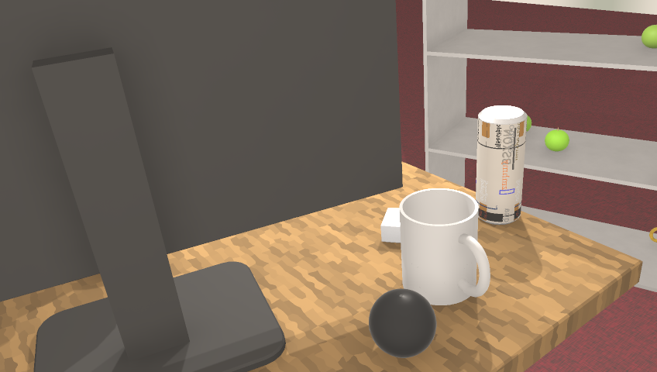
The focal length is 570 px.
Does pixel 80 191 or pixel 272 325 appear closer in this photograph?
pixel 80 191

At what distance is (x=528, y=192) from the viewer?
2145 mm

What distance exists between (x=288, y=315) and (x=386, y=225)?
0.164 metres

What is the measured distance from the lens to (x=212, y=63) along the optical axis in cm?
46.4

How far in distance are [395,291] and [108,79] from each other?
0.938 ft

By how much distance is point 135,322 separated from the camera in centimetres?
49.9

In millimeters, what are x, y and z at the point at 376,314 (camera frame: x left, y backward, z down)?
(-41, -482, 109)

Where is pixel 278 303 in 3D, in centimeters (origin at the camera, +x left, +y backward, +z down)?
(5.1, -58.3, 12.1)

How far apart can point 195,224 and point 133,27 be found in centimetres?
17.8

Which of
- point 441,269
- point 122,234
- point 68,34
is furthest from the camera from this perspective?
point 441,269

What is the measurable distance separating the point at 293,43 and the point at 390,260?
0.892 feet

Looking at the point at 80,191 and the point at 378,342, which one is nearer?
the point at 80,191

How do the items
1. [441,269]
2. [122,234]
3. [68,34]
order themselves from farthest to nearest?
[441,269]
[122,234]
[68,34]

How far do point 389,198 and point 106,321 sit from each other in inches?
14.97

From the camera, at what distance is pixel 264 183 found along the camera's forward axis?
52.5 centimetres

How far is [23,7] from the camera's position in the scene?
15.67 inches

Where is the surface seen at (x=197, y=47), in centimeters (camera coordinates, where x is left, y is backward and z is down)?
(10.5, -45.4, -11.1)

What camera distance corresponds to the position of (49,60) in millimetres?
408

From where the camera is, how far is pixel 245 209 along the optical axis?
0.528m

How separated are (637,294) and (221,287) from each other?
138.9 cm

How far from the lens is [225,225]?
20.71 inches

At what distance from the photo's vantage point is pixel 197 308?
1.878 feet

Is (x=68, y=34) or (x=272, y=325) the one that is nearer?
(x=68, y=34)
